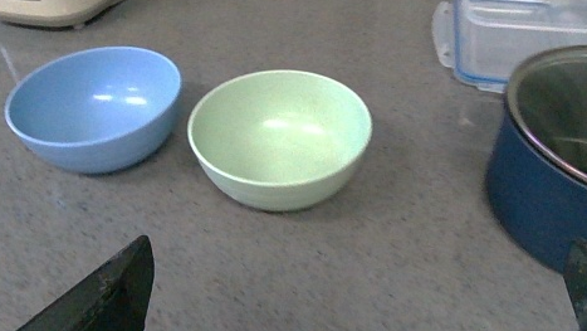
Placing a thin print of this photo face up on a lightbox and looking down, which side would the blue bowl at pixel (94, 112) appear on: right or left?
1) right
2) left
2)
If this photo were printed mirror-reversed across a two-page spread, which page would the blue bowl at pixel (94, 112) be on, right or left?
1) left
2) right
2)
